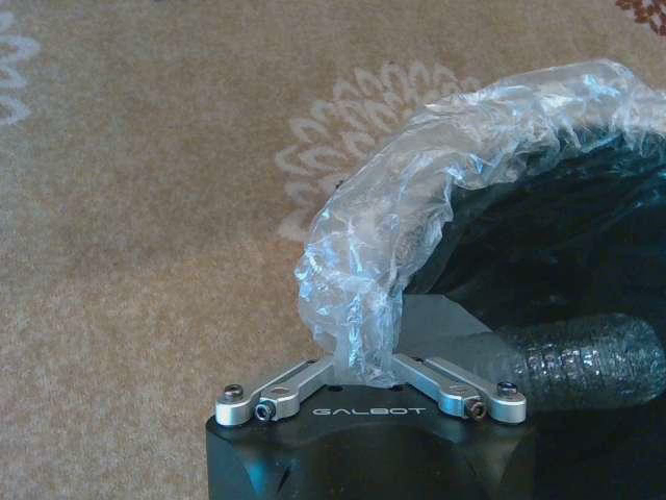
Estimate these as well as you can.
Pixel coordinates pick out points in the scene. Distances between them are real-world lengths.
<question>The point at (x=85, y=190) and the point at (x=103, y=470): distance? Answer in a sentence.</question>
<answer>They're about 12.0 inches apart.</answer>
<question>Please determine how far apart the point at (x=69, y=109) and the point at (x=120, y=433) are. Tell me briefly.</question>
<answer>Looks like 15.4 inches.</answer>
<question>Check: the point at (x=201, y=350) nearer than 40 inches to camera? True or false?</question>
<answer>true</answer>
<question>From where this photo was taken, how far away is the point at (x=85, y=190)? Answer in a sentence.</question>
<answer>Its depth is about 18.8 inches.</answer>
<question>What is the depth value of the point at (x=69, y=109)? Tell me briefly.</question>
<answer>Close to 19.9 inches.</answer>
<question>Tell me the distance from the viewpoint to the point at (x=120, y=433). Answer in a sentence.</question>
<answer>It's 15.9 inches away.</answer>
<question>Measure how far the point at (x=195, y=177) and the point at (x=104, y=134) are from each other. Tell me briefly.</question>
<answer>Around 4.9 inches.</answer>
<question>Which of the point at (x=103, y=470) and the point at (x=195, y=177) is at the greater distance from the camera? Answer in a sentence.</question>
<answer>The point at (x=195, y=177) sits farther back.</answer>
